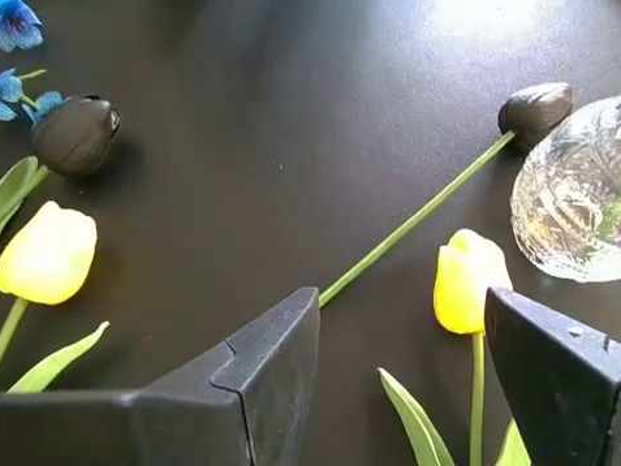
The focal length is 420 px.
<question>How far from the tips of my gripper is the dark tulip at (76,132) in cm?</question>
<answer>20.3</answer>
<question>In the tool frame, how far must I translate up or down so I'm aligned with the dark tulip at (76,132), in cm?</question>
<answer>up: 2.8</answer>
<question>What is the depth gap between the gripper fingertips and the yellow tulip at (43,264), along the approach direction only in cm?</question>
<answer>7.3</answer>
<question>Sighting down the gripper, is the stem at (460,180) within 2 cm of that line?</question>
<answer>Nope</answer>
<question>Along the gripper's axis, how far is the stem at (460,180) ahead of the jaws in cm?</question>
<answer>14.4</answer>
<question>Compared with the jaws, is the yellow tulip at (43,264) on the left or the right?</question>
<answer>left</answer>
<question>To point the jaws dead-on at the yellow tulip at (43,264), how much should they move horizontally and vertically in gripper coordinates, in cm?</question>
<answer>left: 15.5, down: 2.4</answer>
